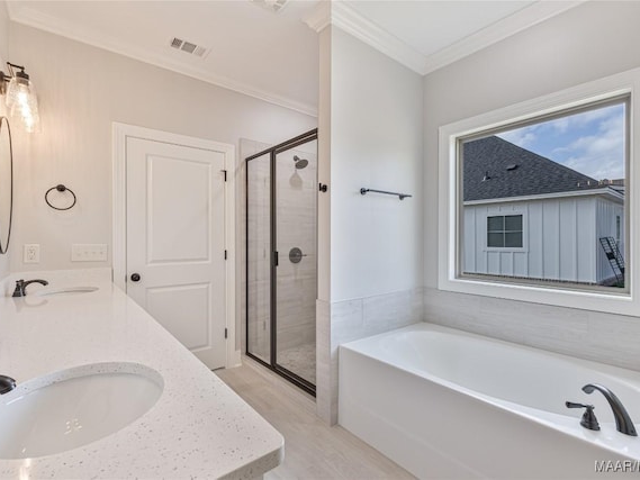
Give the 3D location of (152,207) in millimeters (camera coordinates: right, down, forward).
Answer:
(-1320, -257, 2458)

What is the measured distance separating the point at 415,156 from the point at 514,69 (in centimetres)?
83

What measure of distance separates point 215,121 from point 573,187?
2.70m

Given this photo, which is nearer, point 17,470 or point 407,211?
point 17,470

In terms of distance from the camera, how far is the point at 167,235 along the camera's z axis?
2.53 meters

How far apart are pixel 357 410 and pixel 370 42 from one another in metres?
2.43

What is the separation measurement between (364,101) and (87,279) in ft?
7.50

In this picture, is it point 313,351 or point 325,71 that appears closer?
point 325,71

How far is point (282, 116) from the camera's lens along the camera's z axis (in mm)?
3254

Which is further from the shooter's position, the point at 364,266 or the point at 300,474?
the point at 364,266

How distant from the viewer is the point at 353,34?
6.98 feet

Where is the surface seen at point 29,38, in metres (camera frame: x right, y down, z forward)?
(-1.88, -1.30, 1.99)

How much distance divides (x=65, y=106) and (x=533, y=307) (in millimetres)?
3359

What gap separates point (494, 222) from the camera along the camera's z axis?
95.2 inches

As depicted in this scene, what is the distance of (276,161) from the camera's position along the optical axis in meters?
2.80

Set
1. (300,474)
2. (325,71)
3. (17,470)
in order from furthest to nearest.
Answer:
(325,71) → (300,474) → (17,470)

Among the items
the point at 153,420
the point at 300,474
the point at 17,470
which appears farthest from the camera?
the point at 300,474

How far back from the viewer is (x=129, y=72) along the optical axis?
7.76 ft

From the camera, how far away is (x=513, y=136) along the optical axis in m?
2.31

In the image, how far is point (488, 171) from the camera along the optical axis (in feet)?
8.01

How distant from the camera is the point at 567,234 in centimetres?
209

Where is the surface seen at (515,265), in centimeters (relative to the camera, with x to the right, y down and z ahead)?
(137, 18, 230)

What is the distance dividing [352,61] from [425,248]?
1.53 m
